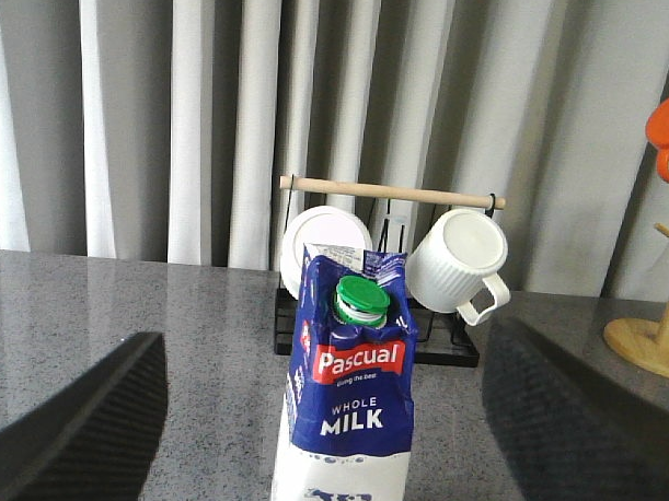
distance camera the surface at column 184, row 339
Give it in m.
0.572
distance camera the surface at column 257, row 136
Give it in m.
0.671
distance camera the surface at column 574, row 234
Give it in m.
0.765
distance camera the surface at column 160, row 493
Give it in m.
0.393
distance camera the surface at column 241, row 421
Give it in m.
0.470
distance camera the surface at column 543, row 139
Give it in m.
0.756
